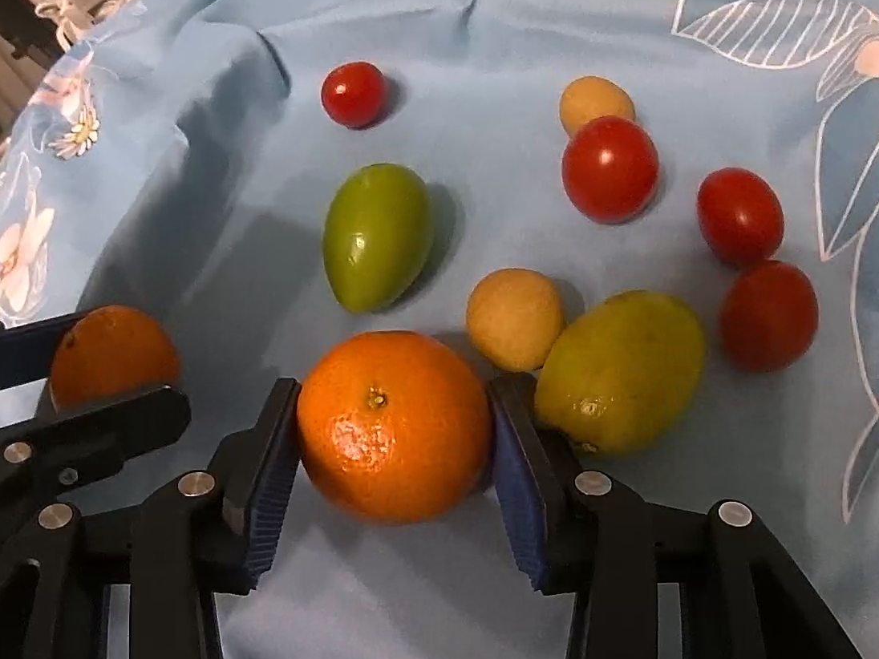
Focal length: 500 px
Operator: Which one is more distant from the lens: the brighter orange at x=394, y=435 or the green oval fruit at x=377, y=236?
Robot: the green oval fruit
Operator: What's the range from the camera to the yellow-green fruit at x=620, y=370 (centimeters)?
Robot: 9.2 cm
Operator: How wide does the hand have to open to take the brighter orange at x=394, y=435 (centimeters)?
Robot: 4.1 cm
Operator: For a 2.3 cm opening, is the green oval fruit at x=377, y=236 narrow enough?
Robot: no
